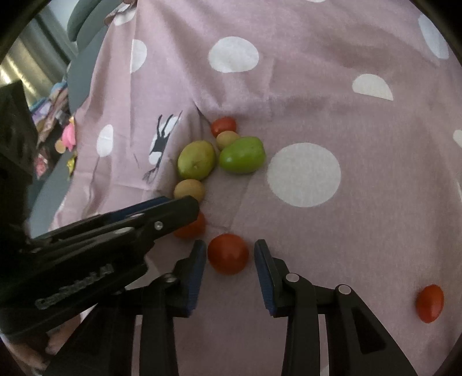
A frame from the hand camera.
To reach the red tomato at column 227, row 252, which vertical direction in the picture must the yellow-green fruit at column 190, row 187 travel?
down
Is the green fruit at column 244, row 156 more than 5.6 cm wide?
no
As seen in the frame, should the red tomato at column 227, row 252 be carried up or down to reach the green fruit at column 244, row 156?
up
